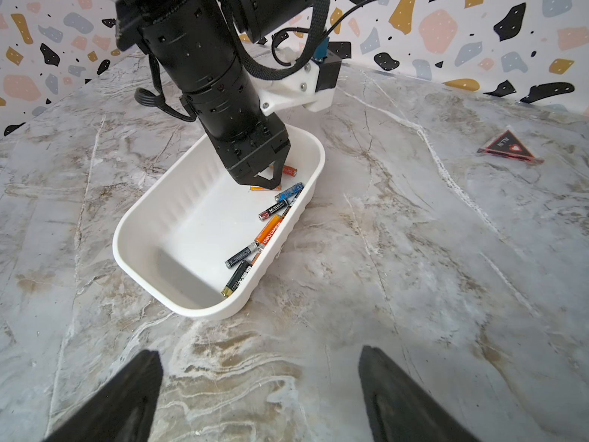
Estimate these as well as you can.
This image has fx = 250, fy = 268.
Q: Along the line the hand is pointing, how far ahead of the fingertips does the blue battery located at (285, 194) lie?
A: 0.252 m
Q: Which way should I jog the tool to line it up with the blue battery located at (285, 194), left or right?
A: right
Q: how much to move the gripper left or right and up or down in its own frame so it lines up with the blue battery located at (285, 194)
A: 0.029 m right, 0.037 m down
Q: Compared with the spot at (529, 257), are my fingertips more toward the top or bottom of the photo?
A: bottom
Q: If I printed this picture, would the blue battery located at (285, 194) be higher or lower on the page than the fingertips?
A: higher
